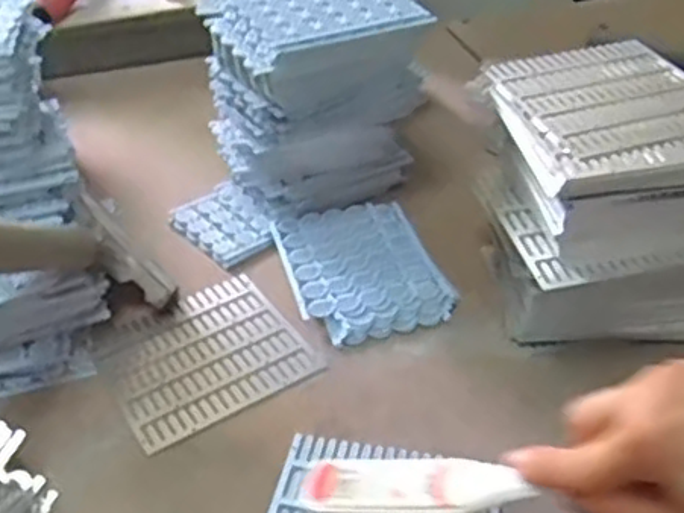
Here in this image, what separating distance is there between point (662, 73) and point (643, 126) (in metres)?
0.070

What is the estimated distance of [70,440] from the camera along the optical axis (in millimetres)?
460

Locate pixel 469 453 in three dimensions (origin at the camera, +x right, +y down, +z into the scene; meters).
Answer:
(0.066, 0.102, 0.442)

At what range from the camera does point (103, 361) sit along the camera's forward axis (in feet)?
1.671

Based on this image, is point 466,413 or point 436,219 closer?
point 466,413

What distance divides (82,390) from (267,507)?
137 mm

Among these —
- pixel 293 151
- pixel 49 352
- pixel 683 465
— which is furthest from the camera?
pixel 293 151

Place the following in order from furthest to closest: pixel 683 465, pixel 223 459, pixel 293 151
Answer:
pixel 293 151, pixel 223 459, pixel 683 465

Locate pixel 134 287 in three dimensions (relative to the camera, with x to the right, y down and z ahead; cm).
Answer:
(-12.8, 1.9, 53.4)

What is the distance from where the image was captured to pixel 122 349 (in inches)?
20.39

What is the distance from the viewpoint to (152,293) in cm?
52.4

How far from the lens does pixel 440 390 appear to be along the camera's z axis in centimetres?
48.1

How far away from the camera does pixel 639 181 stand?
426 mm

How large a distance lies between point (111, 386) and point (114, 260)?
77 mm

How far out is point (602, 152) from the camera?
43.4cm

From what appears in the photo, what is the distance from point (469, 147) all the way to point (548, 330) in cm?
22.2

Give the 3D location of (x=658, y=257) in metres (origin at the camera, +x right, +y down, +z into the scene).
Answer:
(0.168, 0.000, 0.447)

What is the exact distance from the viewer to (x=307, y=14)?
0.521 meters

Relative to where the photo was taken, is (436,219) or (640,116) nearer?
(640,116)

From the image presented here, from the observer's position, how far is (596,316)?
0.490 m

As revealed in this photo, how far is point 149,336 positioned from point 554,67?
0.294 m

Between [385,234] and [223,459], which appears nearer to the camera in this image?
[223,459]

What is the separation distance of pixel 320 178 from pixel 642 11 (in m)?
0.455
